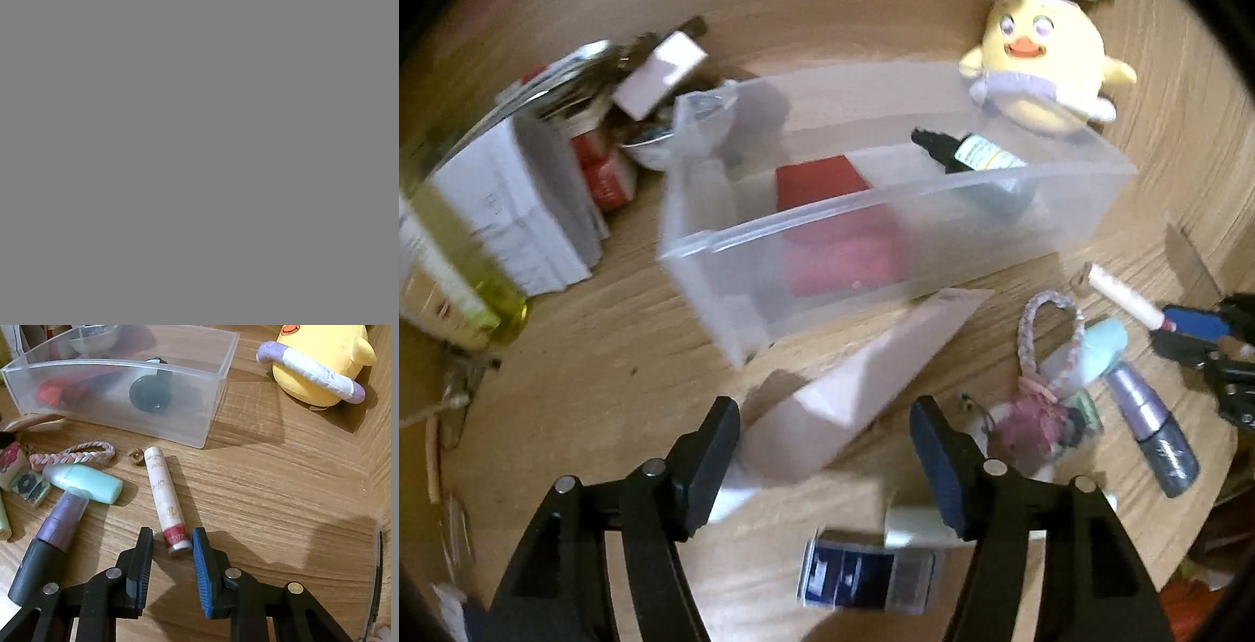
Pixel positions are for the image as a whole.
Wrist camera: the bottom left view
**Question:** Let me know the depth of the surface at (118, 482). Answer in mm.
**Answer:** 139 mm

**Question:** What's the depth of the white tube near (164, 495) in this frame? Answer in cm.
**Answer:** 13.2 cm

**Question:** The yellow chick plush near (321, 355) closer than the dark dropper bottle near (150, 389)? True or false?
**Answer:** false

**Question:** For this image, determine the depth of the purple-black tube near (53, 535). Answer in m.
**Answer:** 0.099 m

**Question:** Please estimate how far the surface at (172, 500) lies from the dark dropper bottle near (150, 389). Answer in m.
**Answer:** 0.083 m

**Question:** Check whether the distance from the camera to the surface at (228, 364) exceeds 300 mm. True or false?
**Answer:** false

